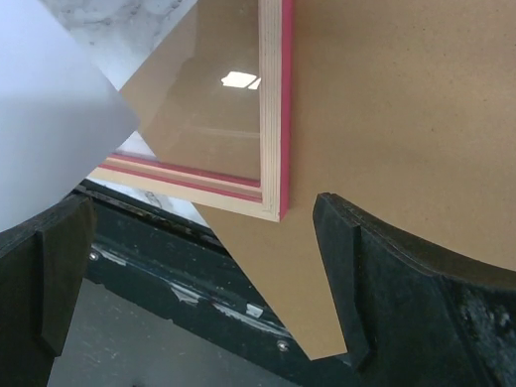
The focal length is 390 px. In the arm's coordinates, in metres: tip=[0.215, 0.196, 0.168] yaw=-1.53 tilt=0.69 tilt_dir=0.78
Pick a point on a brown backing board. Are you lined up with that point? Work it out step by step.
Brown backing board: at (414, 68)
Going straight down, the gripper lands at: (314, 108)
Gap right in the picture ~ 0.058 m
Gap up in the picture ~ 0.032 m
Picture right, in the arm's axes = (cos(yaw), sin(yaw)) = (cos(-1.53), sin(-1.53)) = (0.041, -0.999)
Picture up, in the arm's axes = (-sin(yaw), cos(yaw)) = (0.999, 0.041)
Move = gap right * picture right + gap up * picture up = 0.058 * (0.041, -0.999) + 0.032 * (0.999, 0.041) = (0.034, -0.057) m
New position = tip + move = (0.215, 0.196) + (0.034, -0.057) = (0.249, 0.139) m
Distance to move = sqrt(0.034**2 + (-0.057)**2) = 0.066 m
Lined up (within 0.02 m)? 0.066 >= 0.02, so no
